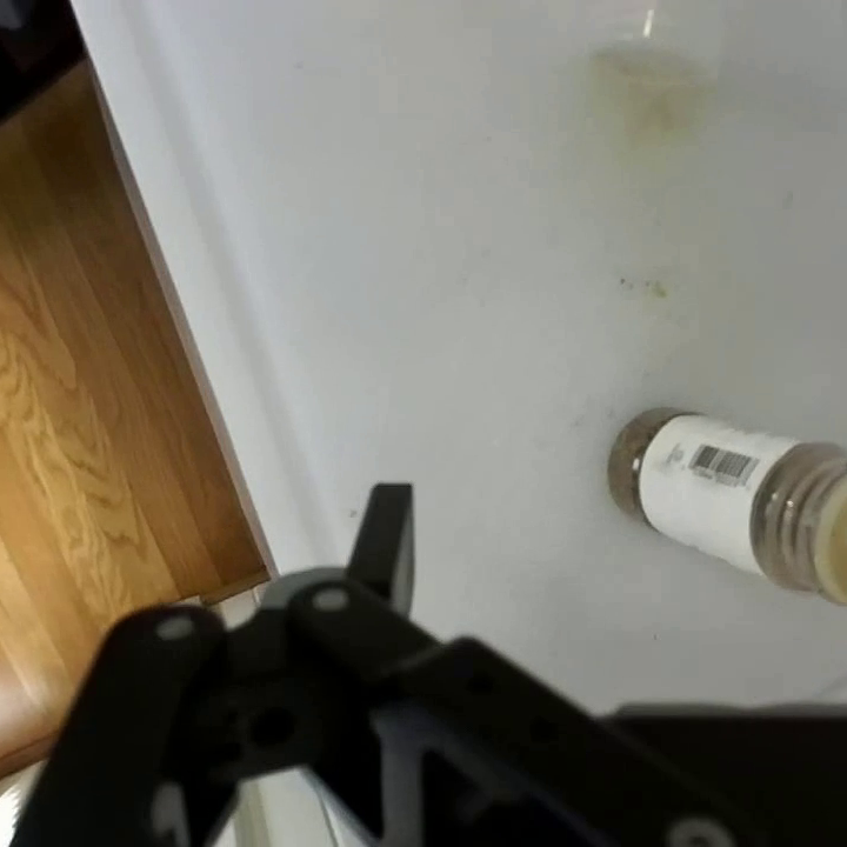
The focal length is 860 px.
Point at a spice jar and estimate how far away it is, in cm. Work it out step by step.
Pixel: (762, 498)
Edges: (732, 564), (768, 434)
Apparent span = √((768 − 732)² + (564 − 434)²) = 135 px
Physical span ≈ 4.0 cm
Depth = focal length × physical span / apparent span = 860 × 4.0 / 135 = 25.5 cm
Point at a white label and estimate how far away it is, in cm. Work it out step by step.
Pixel: (705, 462)
Edges: (692, 546), (727, 425)
Apparent span = √((727 − 692)² + (546 − 425)²) = 126 px
Physical span ≈ 4.0 cm
Depth = focal length × physical span / apparent span = 860 × 4.0 / 126 = 27.3 cm
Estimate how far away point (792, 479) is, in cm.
23.9
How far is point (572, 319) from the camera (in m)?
0.306
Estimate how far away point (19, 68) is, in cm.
96.5
